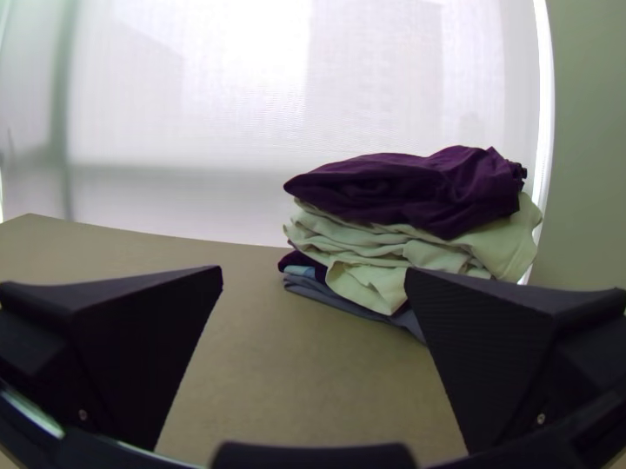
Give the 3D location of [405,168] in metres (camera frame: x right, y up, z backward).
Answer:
(0.103, 0.073, -0.316)

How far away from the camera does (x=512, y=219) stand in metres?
0.259

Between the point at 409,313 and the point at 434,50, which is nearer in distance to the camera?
the point at 409,313

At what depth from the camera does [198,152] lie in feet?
2.007

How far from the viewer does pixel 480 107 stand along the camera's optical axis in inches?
21.39

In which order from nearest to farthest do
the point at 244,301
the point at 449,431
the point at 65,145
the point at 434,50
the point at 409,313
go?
the point at 449,431
the point at 409,313
the point at 244,301
the point at 434,50
the point at 65,145

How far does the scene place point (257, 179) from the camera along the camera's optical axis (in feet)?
2.045

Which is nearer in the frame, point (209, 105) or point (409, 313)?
point (409, 313)

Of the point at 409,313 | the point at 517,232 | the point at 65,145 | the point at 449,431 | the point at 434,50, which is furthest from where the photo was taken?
the point at 65,145

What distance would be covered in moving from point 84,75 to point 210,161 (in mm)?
494

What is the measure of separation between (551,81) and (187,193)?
936mm

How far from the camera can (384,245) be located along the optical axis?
13.43 inches

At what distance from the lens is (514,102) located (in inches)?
20.88

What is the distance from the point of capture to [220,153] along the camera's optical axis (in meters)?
0.610

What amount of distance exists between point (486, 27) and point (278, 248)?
68.9 cm

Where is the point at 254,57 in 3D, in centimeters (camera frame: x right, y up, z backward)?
(-12.6, 36.9, -54.1)

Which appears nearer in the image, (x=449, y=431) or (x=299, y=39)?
(x=449, y=431)

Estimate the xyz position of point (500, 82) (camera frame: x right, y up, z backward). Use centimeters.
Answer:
(43.3, 33.6, -51.8)

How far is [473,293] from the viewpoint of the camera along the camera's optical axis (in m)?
0.066

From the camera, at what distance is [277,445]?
0.587ft

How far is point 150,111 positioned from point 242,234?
37.0 centimetres

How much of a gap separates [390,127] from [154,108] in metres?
0.542

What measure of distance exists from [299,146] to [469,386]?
1.906 ft
